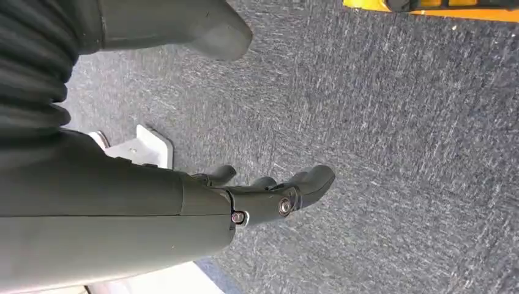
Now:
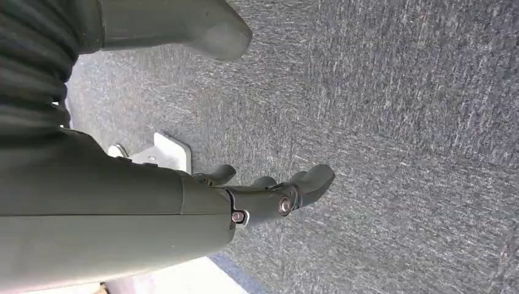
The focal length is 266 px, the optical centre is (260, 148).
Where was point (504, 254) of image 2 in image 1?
[454, 274]
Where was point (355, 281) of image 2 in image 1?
[322, 287]
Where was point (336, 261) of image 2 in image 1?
[305, 266]
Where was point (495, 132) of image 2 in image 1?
[456, 164]
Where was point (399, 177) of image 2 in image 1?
[369, 195]
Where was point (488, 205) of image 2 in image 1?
[445, 229]
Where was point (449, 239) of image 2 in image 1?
[408, 256]
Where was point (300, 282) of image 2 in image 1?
[270, 283]
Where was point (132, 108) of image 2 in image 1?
[116, 96]
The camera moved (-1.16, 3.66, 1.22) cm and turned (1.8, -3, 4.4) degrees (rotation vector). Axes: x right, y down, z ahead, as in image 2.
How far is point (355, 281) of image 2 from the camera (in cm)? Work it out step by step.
Same point in image 1: (322, 287)
Lens distortion: small
Without the rotation = (322, 287) rotated by (-1.8, 3, -4.4) degrees = (349, 294)
Parallax in y = 294 − 281 = 13 px
Pixels from centre = 294 − 148 = 146 px
Depth = (focal length × move down − pixels from centre × move ahead) ÷ parallax = (266 × 3.66 − 146 × 1.22) ÷ 13 = (973.56 − 178.12) ÷ 13 = 795.44 ÷ 13 = 61.2 cm
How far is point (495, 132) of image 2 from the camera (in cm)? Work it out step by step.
Same point in image 1: (456, 164)
Lens distortion: small
Without the rotation = (456, 164) rotated by (-1.8, 3, -4.4) degrees = (480, 157)
Parallax in y = 157 − 132 = 25 px
Pixels from centre = 157 − 148 = 9 px
Depth = (focal length × move down − pixels from centre × move ahead) ÷ parallax = (266 × 3.66 − 9 × 1.22) ÷ 25 = (973.56 − 10.98) ÷ 25 = 962.58 ÷ 25 = 38.5 cm
